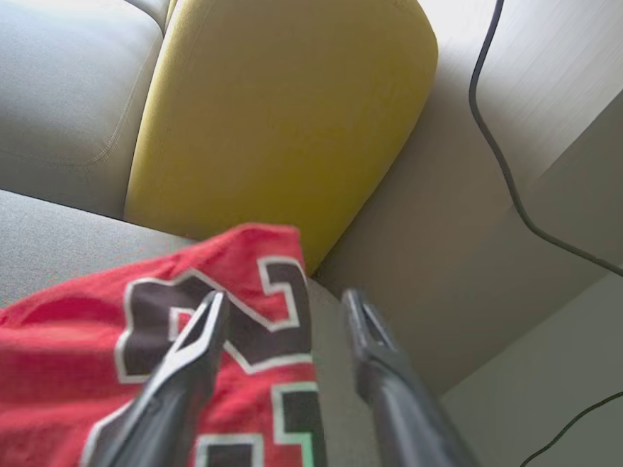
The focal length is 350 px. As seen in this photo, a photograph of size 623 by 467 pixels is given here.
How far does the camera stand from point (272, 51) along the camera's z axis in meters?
0.34

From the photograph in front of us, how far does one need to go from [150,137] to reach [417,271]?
1.071 ft

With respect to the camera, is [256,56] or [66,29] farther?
[66,29]

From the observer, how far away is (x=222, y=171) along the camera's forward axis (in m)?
0.40

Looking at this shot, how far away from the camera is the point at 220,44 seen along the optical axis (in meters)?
0.34

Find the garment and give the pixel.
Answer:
[1,384]

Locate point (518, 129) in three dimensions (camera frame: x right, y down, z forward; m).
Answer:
(0.184, -0.093, 0.331)

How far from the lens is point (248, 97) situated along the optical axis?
363mm

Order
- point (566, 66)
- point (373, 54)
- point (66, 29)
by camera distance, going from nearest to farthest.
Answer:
1. point (566, 66)
2. point (373, 54)
3. point (66, 29)

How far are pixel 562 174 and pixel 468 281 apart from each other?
12.6 cm

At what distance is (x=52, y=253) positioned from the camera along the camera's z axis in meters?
0.25

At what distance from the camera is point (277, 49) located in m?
0.34

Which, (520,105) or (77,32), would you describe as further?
(77,32)

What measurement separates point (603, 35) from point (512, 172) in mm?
122

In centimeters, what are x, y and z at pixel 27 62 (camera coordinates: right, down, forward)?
(-41.7, -25.3, 47.4)

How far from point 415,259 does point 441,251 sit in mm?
31

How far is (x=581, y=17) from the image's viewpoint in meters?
0.31

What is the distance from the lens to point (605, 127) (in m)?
0.29
